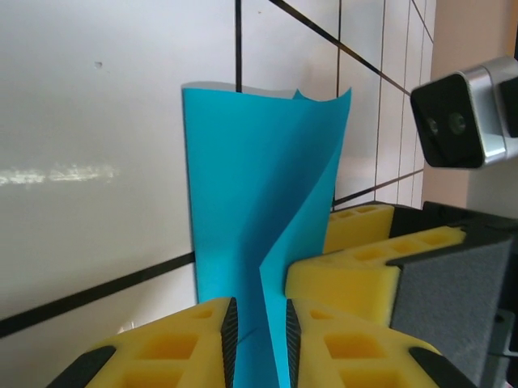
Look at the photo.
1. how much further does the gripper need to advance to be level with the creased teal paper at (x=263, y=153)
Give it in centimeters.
About 5.5cm, forward only.
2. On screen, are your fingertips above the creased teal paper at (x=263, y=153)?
No.
